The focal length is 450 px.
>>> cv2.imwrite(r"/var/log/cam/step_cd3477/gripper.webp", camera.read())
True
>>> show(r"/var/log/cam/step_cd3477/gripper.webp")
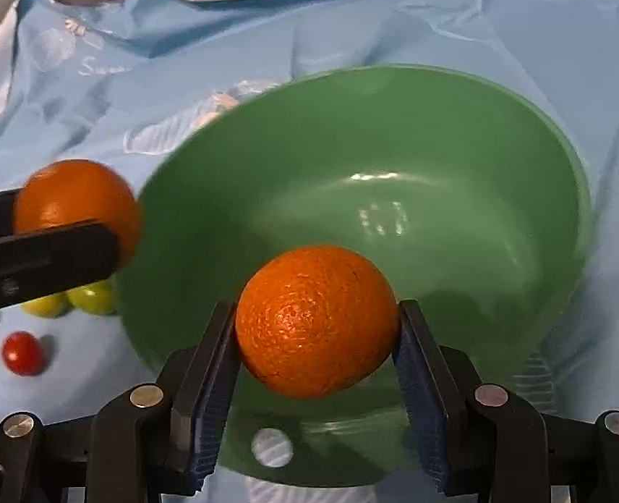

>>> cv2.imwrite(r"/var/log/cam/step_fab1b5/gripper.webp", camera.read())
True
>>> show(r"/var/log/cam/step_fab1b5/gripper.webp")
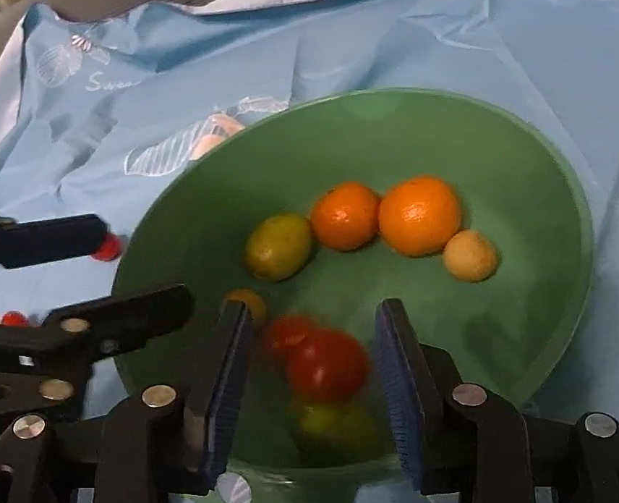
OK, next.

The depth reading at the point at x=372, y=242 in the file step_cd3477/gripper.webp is 255 mm.
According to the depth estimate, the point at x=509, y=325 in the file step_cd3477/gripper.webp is 193 mm from the camera.
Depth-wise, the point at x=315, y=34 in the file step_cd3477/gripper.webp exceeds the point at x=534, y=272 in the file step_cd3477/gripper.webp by 253 mm.
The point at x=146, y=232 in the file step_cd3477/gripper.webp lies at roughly 203 mm from the camera.
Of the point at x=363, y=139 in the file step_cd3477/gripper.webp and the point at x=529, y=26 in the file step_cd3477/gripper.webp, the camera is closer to the point at x=363, y=139 in the file step_cd3477/gripper.webp.
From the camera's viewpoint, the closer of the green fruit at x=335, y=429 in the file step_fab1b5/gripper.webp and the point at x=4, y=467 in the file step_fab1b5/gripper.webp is the point at x=4, y=467 in the file step_fab1b5/gripper.webp.
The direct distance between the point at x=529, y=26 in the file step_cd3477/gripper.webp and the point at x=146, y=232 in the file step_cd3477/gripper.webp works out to 417 mm.
